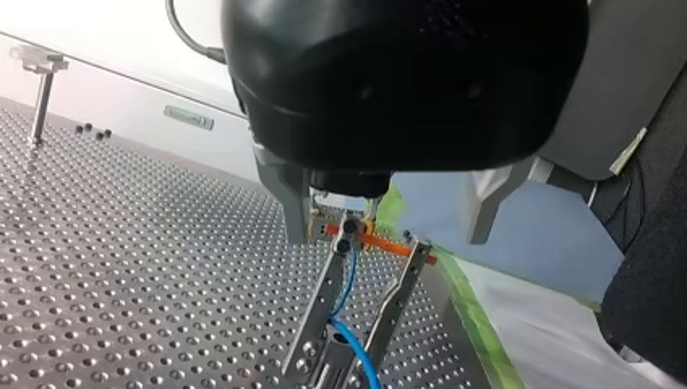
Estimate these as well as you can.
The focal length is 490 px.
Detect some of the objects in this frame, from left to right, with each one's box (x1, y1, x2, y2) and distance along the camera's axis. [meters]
- metal post: [28, 73, 53, 146]; 0.588 m
- metal post: [282, 212, 361, 384]; 0.171 m
- metal post: [345, 238, 431, 389]; 0.168 m
- green tape: [434, 246, 525, 389]; 0.477 m

